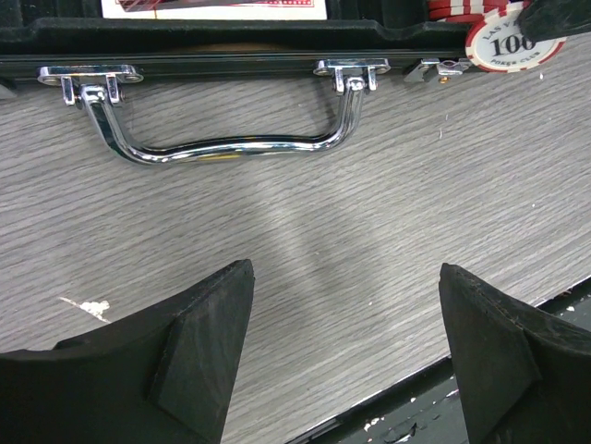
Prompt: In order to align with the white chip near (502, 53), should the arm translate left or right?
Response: From what I can see, right.

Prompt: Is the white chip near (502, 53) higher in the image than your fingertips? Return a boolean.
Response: True.

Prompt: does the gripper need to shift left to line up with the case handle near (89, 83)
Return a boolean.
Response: True

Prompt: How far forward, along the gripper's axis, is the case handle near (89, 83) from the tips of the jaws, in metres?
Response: 0.055 m in the pointing direction.

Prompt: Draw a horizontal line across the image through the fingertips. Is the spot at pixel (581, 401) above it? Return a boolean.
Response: False.

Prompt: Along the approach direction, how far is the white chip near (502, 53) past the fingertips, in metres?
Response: Something like 0.085 m.

